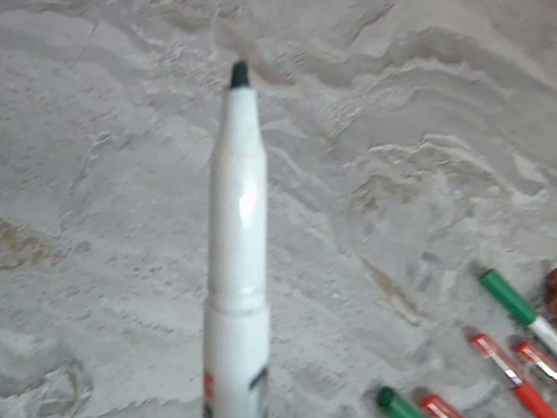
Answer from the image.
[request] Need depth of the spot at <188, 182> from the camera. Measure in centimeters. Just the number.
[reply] 28.9
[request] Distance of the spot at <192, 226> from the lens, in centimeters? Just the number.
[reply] 28.0
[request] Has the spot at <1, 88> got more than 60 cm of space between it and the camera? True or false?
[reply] False.
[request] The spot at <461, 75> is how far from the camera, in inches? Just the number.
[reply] 17.4
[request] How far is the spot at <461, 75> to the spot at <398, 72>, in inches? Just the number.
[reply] 2.7
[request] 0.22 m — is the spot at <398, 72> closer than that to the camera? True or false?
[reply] False.
